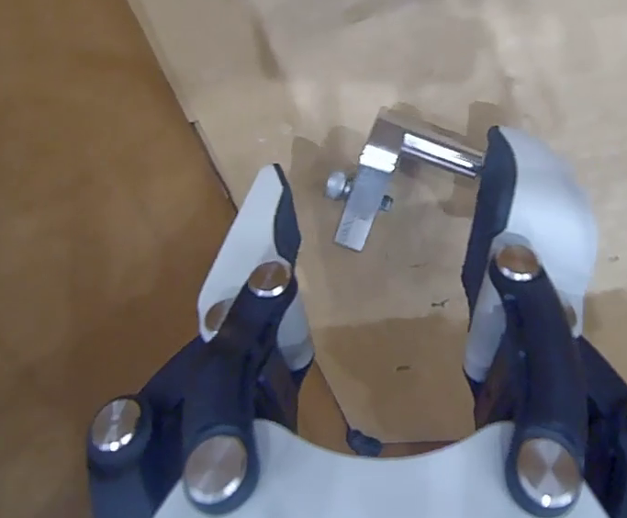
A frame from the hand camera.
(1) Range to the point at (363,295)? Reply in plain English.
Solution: The point at (363,295) is at a depth of 0.180 metres.
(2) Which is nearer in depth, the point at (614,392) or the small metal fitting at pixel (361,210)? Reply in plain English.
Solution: Looking at the point at (614,392) and the small metal fitting at pixel (361,210), what sits nearer the lens is the point at (614,392).
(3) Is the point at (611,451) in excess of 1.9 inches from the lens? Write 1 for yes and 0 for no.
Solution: 1
